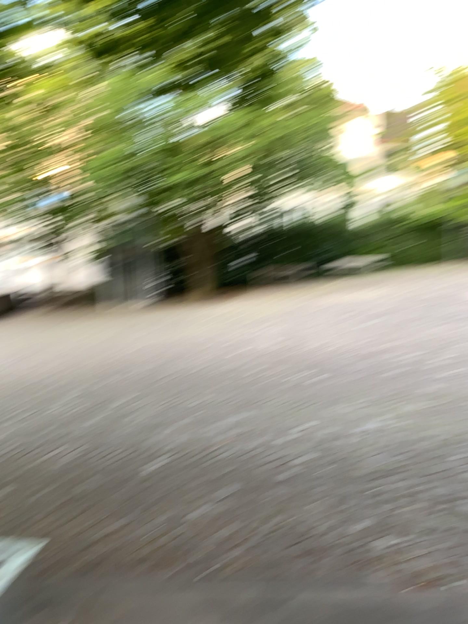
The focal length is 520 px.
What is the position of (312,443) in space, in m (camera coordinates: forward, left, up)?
(4.41, -0.65, -1.13)

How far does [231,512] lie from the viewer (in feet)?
11.2

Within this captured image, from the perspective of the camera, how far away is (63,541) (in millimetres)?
3178

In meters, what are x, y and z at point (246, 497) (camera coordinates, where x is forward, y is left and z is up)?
(3.58, -0.08, -1.29)

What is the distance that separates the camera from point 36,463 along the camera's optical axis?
4.69 metres

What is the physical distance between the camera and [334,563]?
8.93 feet

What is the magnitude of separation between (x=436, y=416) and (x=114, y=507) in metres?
2.88

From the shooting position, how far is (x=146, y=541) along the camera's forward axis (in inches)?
122

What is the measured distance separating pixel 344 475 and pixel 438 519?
796mm

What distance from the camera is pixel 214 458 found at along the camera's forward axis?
4.32 meters

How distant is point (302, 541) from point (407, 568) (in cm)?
59

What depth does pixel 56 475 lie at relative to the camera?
170 inches

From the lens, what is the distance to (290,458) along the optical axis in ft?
13.6

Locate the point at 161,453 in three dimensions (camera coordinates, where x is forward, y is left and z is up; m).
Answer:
(4.57, 0.65, -1.26)

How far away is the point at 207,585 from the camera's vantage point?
2555 mm
